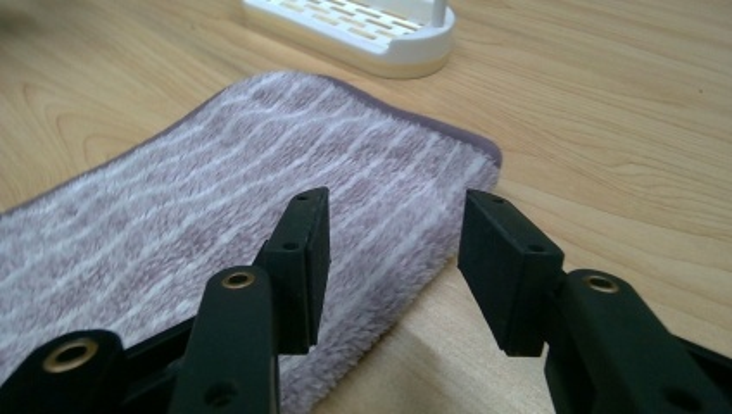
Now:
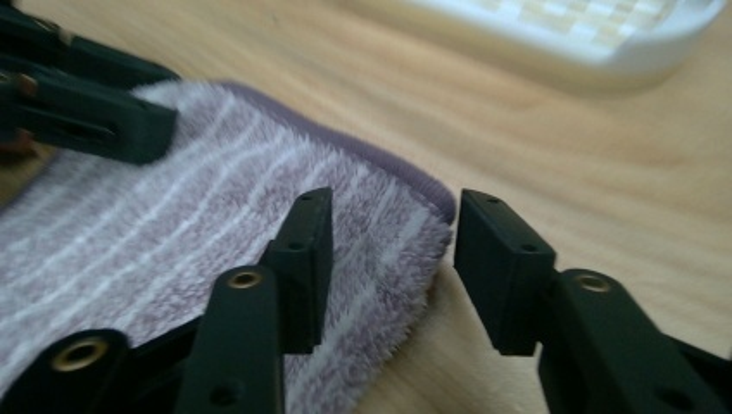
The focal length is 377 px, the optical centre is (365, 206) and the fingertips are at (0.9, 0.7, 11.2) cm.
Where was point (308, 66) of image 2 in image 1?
[206, 53]
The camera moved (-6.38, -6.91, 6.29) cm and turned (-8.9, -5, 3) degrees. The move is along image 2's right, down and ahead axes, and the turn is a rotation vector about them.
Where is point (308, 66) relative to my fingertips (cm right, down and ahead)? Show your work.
Same point in image 1: (206, 53)
Lens distortion: small
Without the rotation = (206, 53) rotated by (8.9, 5, -3) degrees = (223, -5)
Disparity in x = 223 - 308 = -85 px
Pixels from centre = 223 - 365 = -142 px
Depth = (focal length * move right - pixels from centre * move ahead) / disparity = (377 * (-6.38) - (-142) * 6.29) / (-85) = (-2405.26 - (-893.18)) / (-85) = -1512.08 / (-85) = 17.8 cm
Right of the camera = (x - centre x) * depth / focal length = (308 - 365) * 17.8 / 377 = -2.7 cm
Down from the camera = (y - centre y) * depth / focal length = (66 - 206) * 17.8 / 377 = -6.6 cm
Offset = (right, down, depth) - fingertips = (-2.7, -6.6, 17.8) - (0.9, 0.7, 11.2) = (-3.6, -7.3, 6.6) cm
Would the fingertips close on that exact spot? no
